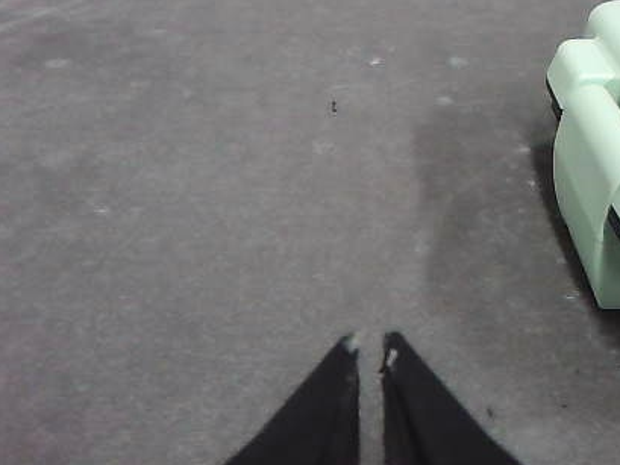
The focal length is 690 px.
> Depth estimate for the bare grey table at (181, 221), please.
35.8 centimetres
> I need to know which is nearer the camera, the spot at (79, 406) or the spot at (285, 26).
The spot at (79, 406)
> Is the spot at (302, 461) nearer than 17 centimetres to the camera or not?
Yes
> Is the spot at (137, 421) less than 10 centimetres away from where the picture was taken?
No
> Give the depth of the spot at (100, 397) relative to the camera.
27.1 centimetres
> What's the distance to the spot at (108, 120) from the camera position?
45.0 centimetres
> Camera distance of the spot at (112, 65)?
52.0 centimetres
